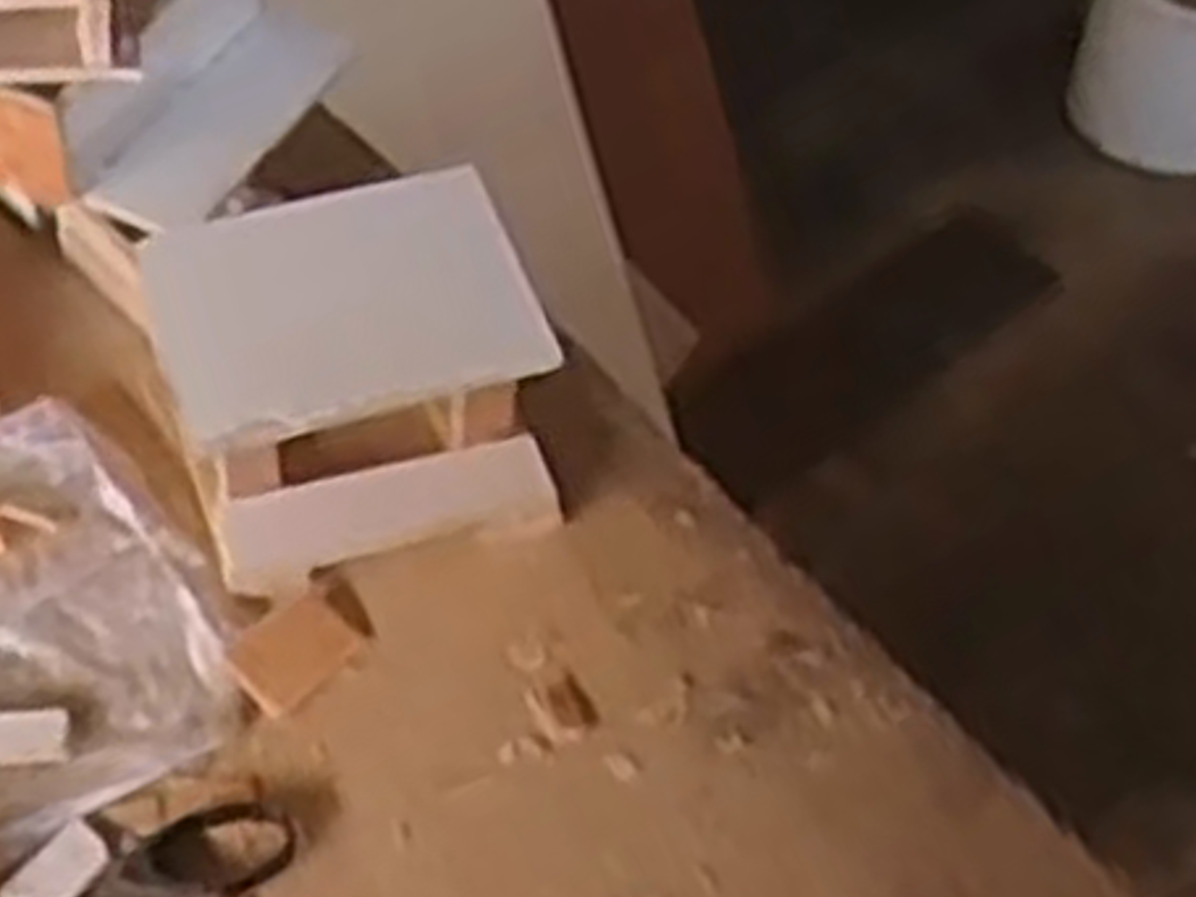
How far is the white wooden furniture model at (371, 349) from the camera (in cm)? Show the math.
Edges: (177, 422), (549, 319)
True size ≈ 12.9 cm
Apparent size = sqrt((549 - 177)^2 + (422 - 319)^2) = 386 px
Focal length ≈ 2030 px
Depth = focal length * true size / apparent size = 2030 * 12.9 / 386 = 67.8 cm
